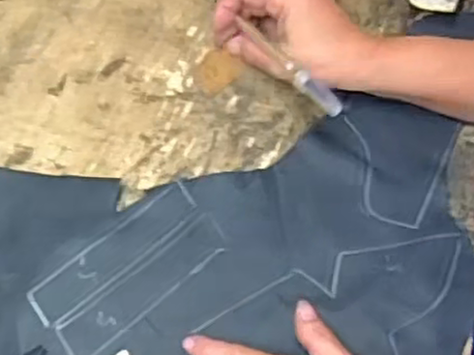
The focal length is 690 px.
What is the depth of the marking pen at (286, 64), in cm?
45.8
